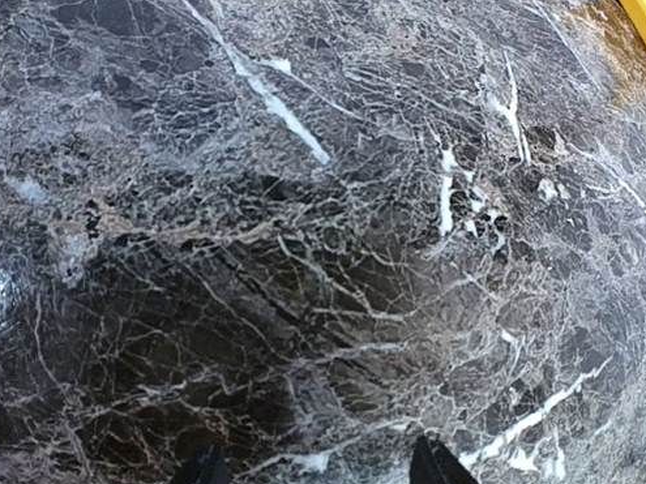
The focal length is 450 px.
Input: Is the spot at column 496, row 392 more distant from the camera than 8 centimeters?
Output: yep
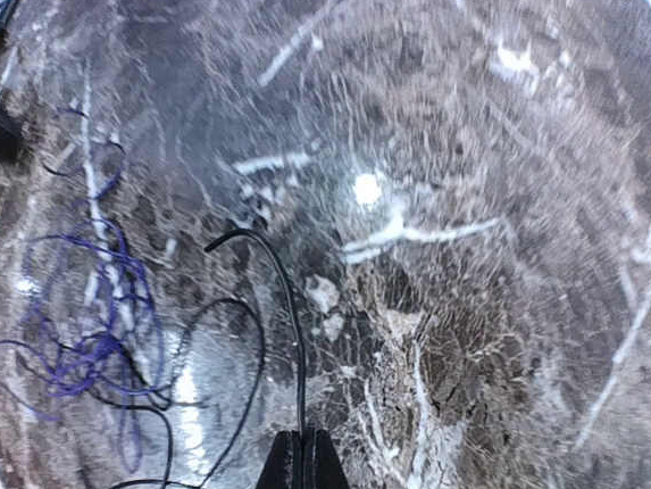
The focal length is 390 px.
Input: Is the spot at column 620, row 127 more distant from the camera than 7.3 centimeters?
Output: yep
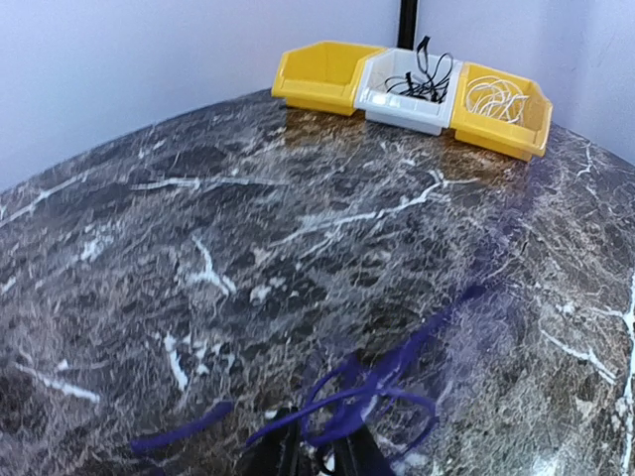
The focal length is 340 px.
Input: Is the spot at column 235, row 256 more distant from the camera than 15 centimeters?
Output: yep
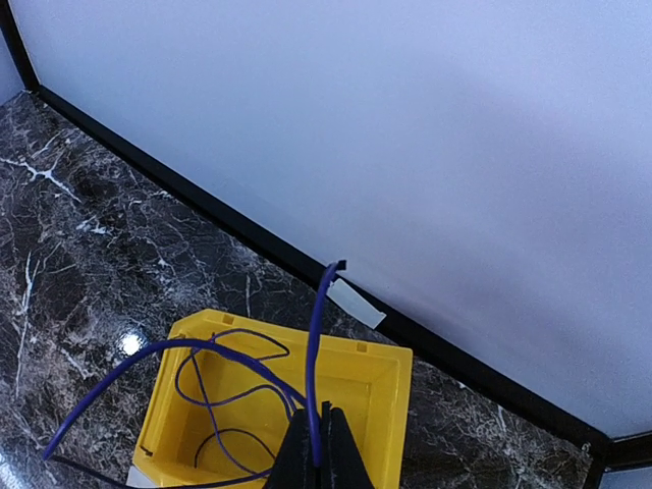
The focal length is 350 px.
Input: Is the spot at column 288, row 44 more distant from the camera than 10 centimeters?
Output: yep
